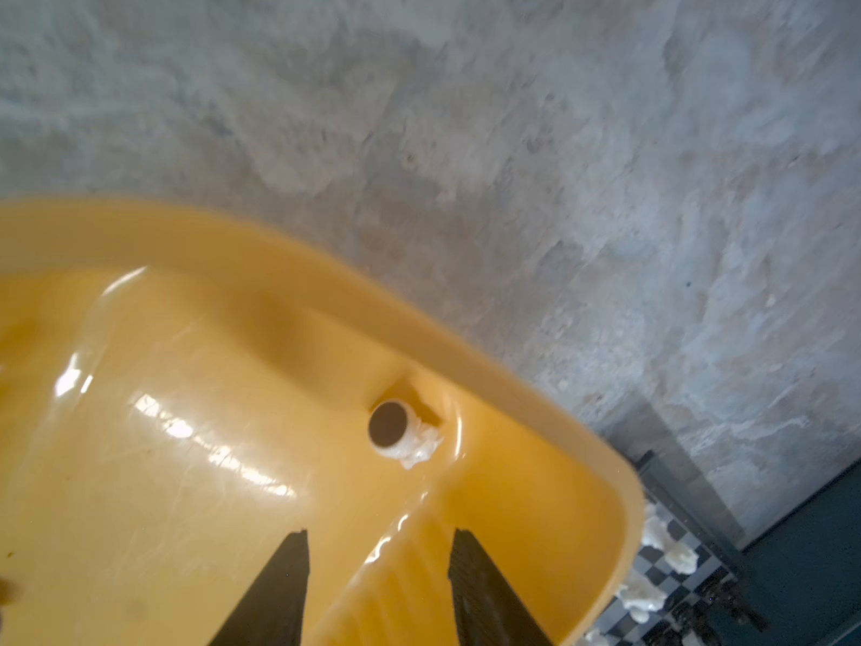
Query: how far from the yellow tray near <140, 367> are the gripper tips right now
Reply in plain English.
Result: Approximately 7.9 cm.
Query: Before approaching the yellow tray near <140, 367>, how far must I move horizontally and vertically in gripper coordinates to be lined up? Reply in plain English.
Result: Shift 6.5 cm left and 3.7 cm up.
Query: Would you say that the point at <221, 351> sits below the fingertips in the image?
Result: No.
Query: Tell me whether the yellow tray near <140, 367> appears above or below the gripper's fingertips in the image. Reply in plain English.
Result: The yellow tray near <140, 367> appears above the gripper's fingertips in the image.
